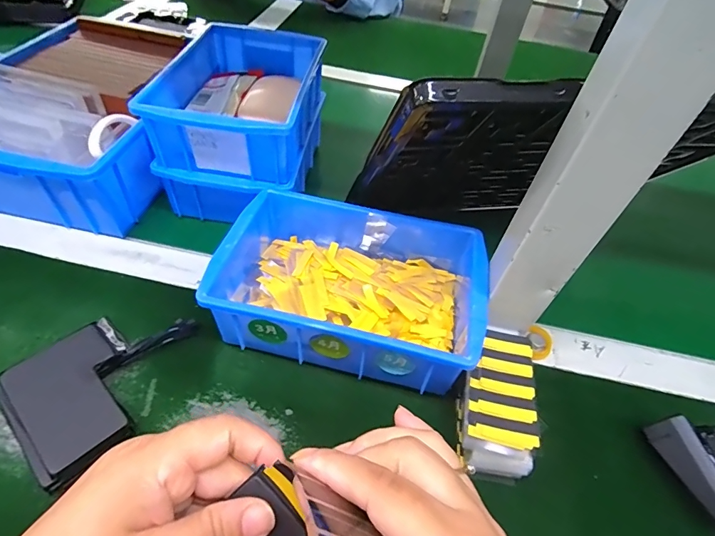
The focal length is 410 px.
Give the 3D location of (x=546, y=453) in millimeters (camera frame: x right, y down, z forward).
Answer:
(135, 133, 291)

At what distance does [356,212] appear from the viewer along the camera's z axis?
0.350m

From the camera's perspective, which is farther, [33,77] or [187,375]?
[33,77]

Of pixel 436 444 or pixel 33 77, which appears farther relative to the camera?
pixel 33 77

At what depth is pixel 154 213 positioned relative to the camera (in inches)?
16.36

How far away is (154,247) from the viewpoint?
38.8 cm

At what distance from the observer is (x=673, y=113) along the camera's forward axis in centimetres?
18.1

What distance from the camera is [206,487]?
0.593ft

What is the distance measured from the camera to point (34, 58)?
443 millimetres

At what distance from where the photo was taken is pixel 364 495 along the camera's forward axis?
154 millimetres

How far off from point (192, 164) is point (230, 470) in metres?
0.270

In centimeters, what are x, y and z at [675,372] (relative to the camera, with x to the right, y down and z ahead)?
(27.2, 8.9, 34.8)

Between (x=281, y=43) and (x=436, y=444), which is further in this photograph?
(x=281, y=43)

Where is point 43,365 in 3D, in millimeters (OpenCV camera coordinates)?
(-211, 65, 274)

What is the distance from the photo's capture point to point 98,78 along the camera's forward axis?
1.610 feet

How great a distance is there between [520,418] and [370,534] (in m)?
0.154

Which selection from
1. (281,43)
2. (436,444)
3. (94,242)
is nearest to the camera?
(436,444)

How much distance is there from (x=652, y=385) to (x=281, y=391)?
0.989 ft

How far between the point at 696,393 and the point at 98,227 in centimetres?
54.7

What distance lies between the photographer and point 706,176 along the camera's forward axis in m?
1.060

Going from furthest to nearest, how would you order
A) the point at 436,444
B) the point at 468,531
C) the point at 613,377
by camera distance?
1. the point at 613,377
2. the point at 436,444
3. the point at 468,531

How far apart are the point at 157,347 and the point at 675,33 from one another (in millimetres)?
353

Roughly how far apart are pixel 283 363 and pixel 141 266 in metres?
0.166
